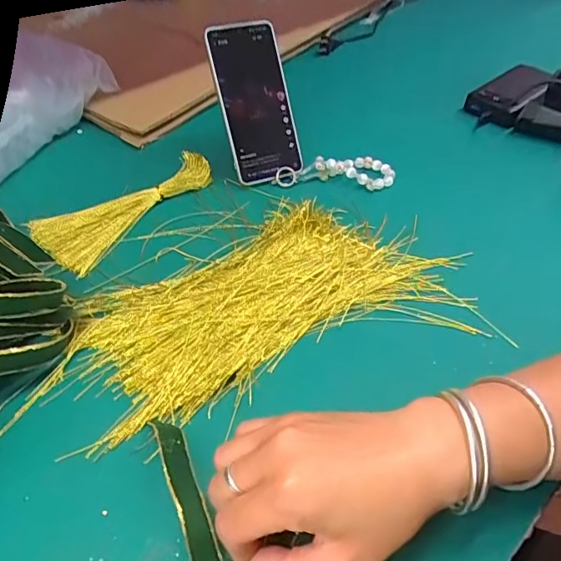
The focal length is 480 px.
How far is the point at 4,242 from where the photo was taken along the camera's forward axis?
1.164 feet

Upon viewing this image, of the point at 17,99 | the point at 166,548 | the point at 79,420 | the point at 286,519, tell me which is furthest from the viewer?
the point at 17,99

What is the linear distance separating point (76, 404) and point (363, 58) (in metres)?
0.67

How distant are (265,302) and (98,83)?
42.1 cm

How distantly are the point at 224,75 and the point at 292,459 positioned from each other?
1.337 ft

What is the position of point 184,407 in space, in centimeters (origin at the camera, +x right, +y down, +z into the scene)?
(-6.9, 9.1, 34.5)

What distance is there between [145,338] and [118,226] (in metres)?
0.15

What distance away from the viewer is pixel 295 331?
396mm

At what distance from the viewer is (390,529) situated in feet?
0.74

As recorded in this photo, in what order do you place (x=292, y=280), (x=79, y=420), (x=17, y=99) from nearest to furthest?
(x=79, y=420) → (x=292, y=280) → (x=17, y=99)

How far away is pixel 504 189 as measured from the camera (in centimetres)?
71.8

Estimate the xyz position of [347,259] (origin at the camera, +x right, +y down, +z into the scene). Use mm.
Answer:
(62, -20, 448)

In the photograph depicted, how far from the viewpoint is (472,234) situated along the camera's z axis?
80.1cm

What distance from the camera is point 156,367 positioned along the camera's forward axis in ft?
1.20

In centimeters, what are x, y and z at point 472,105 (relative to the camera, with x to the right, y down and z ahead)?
(27.2, -24.8, 68.1)

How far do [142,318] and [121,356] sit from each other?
0.120 feet

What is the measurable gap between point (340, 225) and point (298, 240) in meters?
0.06

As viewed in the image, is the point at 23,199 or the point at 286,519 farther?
the point at 23,199

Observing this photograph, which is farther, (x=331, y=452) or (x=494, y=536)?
(x=494, y=536)

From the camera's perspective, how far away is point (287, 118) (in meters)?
0.53

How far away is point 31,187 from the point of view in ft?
1.84

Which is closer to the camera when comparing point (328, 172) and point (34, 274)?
point (34, 274)

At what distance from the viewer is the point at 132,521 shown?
0.30 meters
